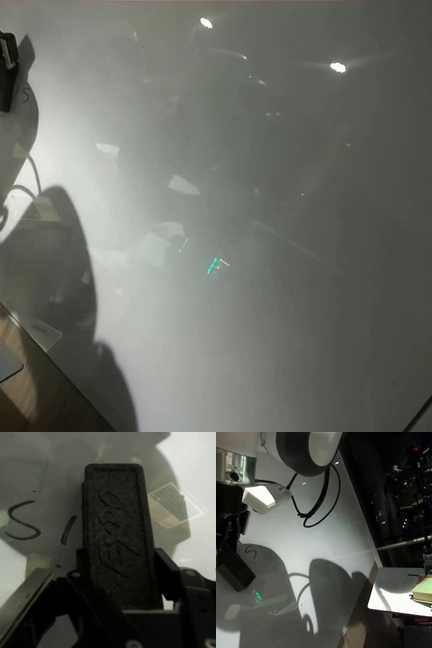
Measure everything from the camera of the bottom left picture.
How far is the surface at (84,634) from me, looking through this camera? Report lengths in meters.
0.083 m.
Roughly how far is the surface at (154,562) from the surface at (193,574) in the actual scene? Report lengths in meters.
approx 0.036 m
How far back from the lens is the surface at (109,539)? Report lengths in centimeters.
It's roughly 15.5 cm from the lens.
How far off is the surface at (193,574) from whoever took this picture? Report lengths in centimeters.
Approximately 12.9 cm.
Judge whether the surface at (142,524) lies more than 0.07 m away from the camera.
yes
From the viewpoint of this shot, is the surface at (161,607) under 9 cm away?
no
